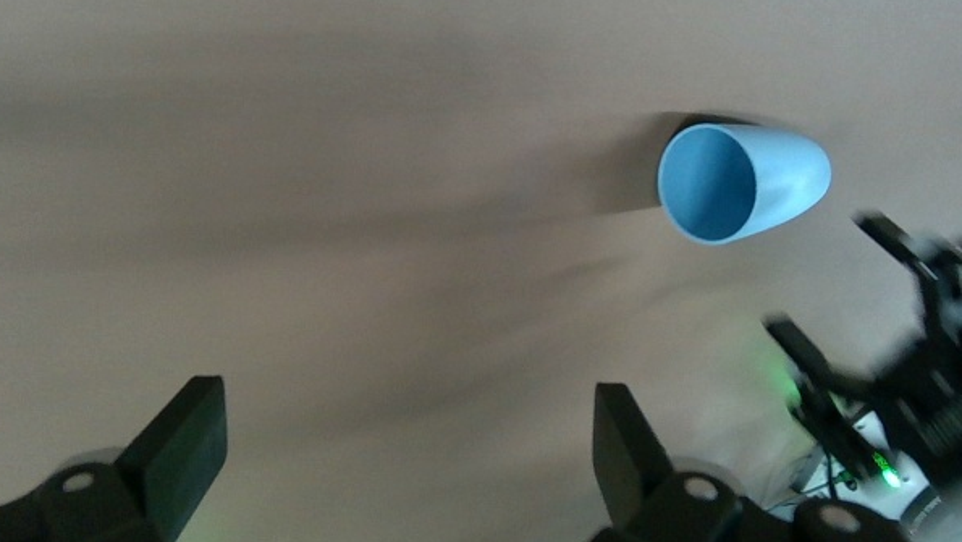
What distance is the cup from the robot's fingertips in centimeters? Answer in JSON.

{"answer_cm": 36.7}

